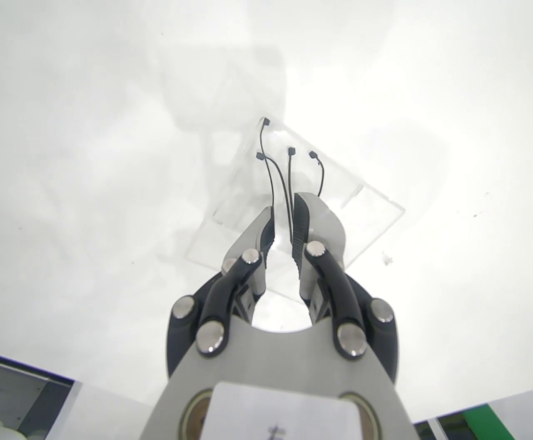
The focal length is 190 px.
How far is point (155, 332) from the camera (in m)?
0.199
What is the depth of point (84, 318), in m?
0.182
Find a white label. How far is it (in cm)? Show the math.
Pixel: (241, 411)
Endpoints: (207, 411), (358, 411)
Size in pixels = 358 - 207 = 151 px
True size: about 3.6 cm
Depth = focal length * true size / size in pixels = 190 * 3.6 / 151 = 4.5 cm
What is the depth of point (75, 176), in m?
0.122
